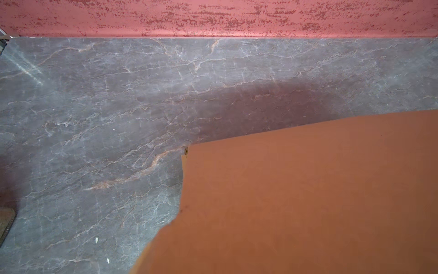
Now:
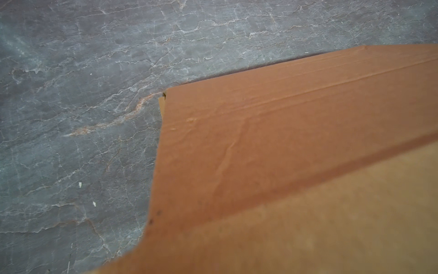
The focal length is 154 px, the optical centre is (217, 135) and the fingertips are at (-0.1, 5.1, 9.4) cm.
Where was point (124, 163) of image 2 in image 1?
[138, 219]
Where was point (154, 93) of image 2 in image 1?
[169, 150]
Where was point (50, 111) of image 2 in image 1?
[75, 164]
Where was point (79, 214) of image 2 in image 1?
[93, 271]
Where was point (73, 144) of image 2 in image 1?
[93, 198]
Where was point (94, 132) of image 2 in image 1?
[113, 187]
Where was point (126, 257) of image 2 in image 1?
out of view
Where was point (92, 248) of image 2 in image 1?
out of view
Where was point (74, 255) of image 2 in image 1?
out of view
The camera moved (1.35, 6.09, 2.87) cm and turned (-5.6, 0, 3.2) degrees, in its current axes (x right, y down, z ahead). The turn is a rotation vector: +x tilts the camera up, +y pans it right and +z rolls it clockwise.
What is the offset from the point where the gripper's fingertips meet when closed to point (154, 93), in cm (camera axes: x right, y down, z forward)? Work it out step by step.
Match in image 1: (169, 150)
Lens distortion: small, but non-square pixels can throw off triangulation
Depth ≈ 22.8 cm
Right of the camera ≈ -9.2 cm
Down from the camera ≈ -5.9 cm
From the fingertips = (right, down, depth) - fingertips = (-9.2, -5.9, 22.8) - (-0.1, 5.1, 9.4) = (-9.1, -11.0, 13.4) cm
Is that point where the fingertips would close? no
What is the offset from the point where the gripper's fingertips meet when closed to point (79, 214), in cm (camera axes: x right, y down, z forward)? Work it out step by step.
Match in image 1: (93, 271)
Lens distortion: small, but non-square pixels can throw off triangulation
Depth ≈ 17.5 cm
Right of the camera ≈ -15.7 cm
Down from the camera ≈ 8.4 cm
From the fingertips = (right, down, depth) - fingertips = (-15.7, 8.4, 17.5) - (-0.1, 5.1, 9.4) = (-15.6, 3.3, 8.1) cm
Is that point where the fingertips would close? no
